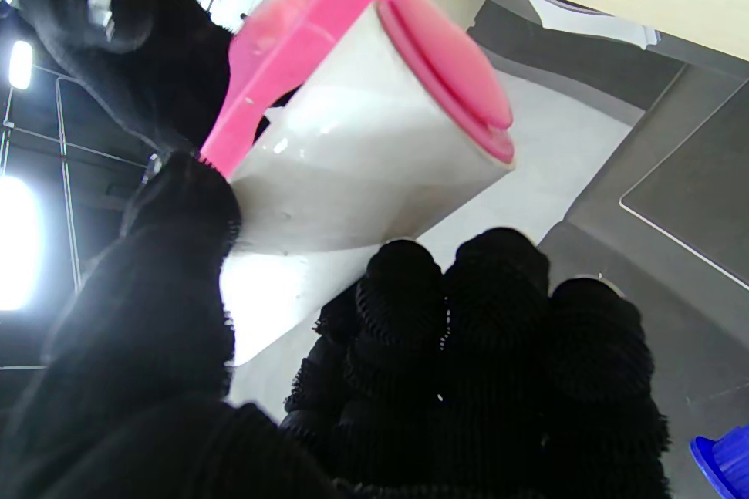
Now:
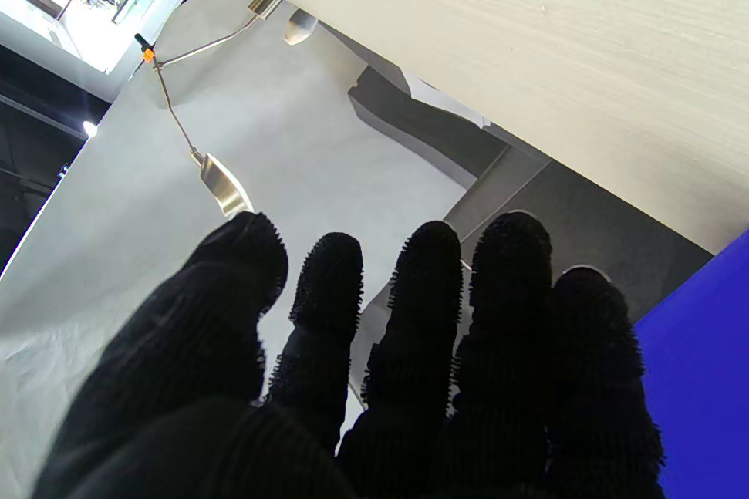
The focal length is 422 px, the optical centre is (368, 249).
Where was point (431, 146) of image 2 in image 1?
[577, 81]
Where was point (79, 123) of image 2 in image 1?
hidden
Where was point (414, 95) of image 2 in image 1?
[547, 23]
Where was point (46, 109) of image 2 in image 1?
hidden
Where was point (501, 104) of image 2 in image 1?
[702, 9]
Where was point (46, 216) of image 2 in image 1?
hidden
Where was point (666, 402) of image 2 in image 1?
out of view
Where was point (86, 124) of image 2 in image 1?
hidden
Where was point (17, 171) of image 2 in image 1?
[149, 164]
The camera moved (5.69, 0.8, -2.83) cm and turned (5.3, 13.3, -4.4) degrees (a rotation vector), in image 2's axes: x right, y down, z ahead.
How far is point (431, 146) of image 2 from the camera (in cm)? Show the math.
In image 1: (577, 81)
Lens distortion: small
With the camera's turn undone = (577, 81) rotated by (-5.3, -13.3, 4.4) degrees = (471, 147)
Parallax in x = 471 - 431 = 40 px
Pixels from centre = 471 - 368 = 103 px
Depth = (focal length · move right - pixels from centre · move ahead) / parallax = (422 · 5.69 - 103 · (-2.83)) / 40 = (2401.18 - (-291.49)) / 40 = 2692.67 / 40 = 67.3 cm
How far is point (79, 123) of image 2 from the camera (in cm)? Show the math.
In image 1: hidden, so can't triangulate
Estimated depth ≈ 522.5 cm
